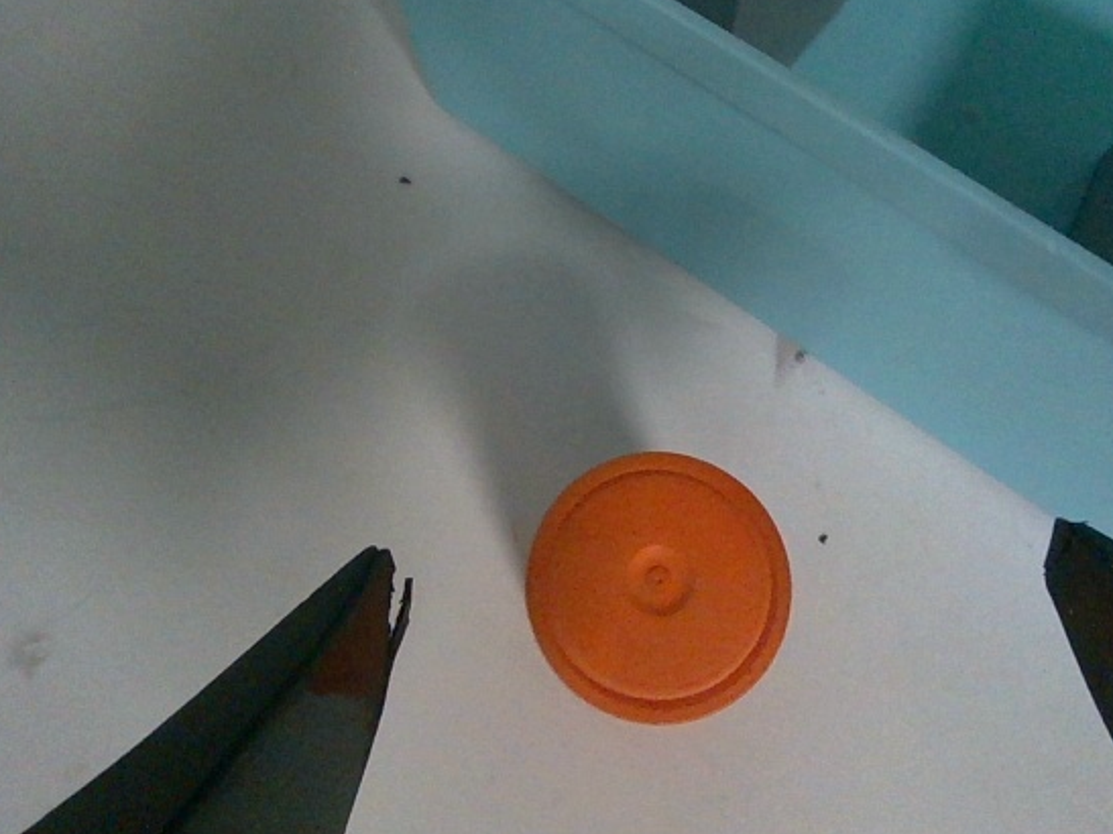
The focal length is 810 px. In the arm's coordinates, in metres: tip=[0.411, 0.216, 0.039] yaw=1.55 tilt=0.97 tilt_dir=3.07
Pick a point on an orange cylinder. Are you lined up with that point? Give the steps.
Orange cylinder: at (662, 584)
Going straight down, the gripper lands at: (650, 607)
Error right in the image ≈ 0.003 m
Error up in the image ≈ 0.004 m
Image right, in the arm's axes = (cos(yaw), sin(yaw)) = (cos(1.55), sin(1.55)) = (0.021, 1.000)
Image up, in the arm's axes = (-sin(yaw), cos(yaw)) = (-1.000, 0.021)
Move = error right × image right + error up × image up = 0.003 × (0.021, 1.000) + 0.004 × (-1.000, 0.021) = (-0.004, 0.003) m
New position = tip + move = (0.411, 0.216) + (-0.004, 0.003) = (0.407, 0.219) m
Length of the move = √((-0.004)² + 0.003²) = 0.005 m
Lined up (within 0.02 m)? 0.005 < 0.02, so yes
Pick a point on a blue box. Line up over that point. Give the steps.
Blue box: at (847, 265)
Going straight down, the gripper lands at: (650, 607)
Error right in the image ≈ 0.049 m
Error up in the image ≈ 0.083 m
Image right, in the arm's axes = (cos(yaw), sin(yaw)) = (cos(1.55), sin(1.55)) = (0.021, 1.000)
Image up, in the arm's axes = (-sin(yaw), cos(yaw)) = (-1.000, 0.021)
Move = error right × image right + error up × image up = 0.049 × (0.021, 1.000) + 0.083 × (-1.000, 0.021) = (-0.082, 0.051) m
New position = tip + move = (0.411, 0.216) + (-0.082, 0.051) = (0.329, 0.267) m
Length of the move = √((-0.082)² + 0.051²) = 0.097 m
Lined up before moving (within 0.02 m)? 0.097 ≥ 0.02, so no
